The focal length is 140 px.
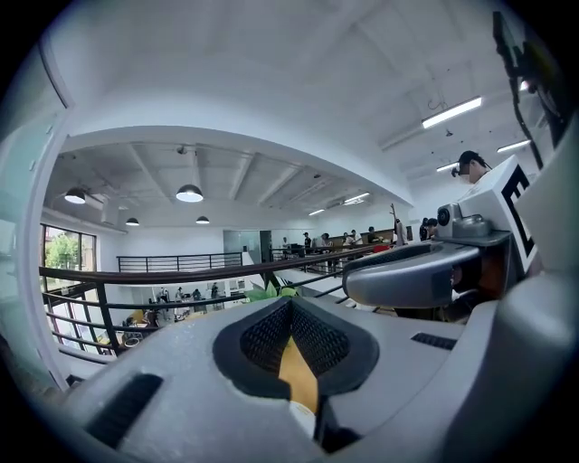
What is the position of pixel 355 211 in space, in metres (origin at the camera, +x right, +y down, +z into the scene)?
(3.176, -0.892, 6.068)

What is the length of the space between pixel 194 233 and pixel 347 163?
6347 millimetres

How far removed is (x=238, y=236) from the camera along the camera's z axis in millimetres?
6468

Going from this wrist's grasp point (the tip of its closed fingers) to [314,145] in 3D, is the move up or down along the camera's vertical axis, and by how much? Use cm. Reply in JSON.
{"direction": "up", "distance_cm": 115.1}

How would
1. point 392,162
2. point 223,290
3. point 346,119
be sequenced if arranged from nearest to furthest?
1. point 346,119
2. point 392,162
3. point 223,290

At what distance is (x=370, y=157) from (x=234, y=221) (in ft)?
19.435

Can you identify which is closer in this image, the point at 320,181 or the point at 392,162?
the point at 392,162

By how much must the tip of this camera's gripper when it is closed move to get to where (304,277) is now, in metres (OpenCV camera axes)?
(0.551, 1.669, 4.678)

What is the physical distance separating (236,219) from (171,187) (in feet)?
10.344

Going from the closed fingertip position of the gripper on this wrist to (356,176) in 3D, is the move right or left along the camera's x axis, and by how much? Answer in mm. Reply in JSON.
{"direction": "right", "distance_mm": 1126}

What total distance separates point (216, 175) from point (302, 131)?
3.869 metres

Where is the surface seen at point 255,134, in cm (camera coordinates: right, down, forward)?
(-32.5, -93.3, 115.2)

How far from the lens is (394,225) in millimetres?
2191

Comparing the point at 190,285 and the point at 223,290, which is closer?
the point at 190,285

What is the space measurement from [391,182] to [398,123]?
150.4 cm

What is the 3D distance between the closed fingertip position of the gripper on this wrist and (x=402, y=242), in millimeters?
2718

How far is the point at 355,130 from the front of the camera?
96.74 inches

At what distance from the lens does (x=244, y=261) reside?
5.963 meters

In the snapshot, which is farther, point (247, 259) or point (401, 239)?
point (247, 259)

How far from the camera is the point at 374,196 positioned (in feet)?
18.268

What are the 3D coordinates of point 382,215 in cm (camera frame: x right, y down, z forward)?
(408.1, -62.5, 529.5)

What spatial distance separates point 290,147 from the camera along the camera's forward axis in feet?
4.421

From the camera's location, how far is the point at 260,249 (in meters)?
6.568

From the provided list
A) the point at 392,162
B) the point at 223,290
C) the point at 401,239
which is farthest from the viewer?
the point at 223,290

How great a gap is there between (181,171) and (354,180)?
4.729 metres

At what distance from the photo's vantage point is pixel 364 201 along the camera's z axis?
5706mm

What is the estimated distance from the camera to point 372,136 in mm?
2725
